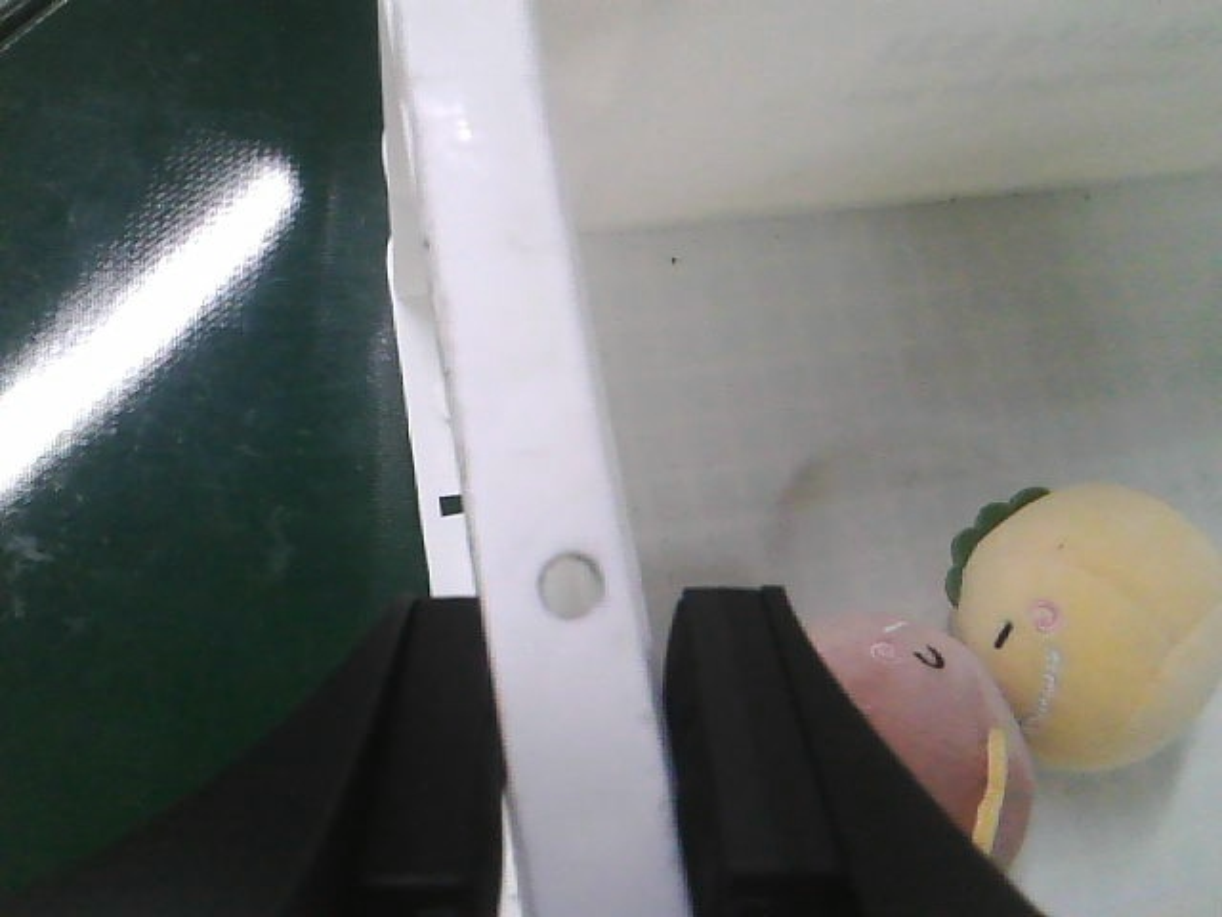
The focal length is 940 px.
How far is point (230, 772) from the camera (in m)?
0.076
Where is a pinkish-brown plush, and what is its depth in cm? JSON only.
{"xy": [936, 705], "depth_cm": 24.3}
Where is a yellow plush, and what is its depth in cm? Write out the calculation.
Location: (1083, 587)
Opposite edges: (1084, 486), (1084, 768)
Apparent size = 768 - 486 = 282 px
Actual size ~ 7.7 cm
Distance from the camera = focal length * actual size / apparent size = 940 * 7.7 / 282 = 25.7 cm
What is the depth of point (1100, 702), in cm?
26.3
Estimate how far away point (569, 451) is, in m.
0.092
